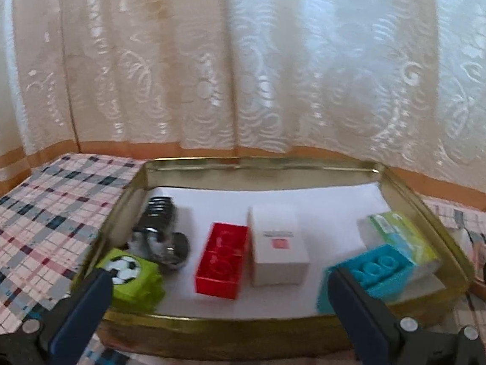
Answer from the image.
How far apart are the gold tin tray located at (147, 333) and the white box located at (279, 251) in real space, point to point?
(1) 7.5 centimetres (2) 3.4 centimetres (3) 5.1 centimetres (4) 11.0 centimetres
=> 4
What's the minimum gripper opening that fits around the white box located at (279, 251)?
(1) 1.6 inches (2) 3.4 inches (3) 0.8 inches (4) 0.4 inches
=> 1
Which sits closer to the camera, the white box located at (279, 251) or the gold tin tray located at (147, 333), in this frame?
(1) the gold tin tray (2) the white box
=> 1
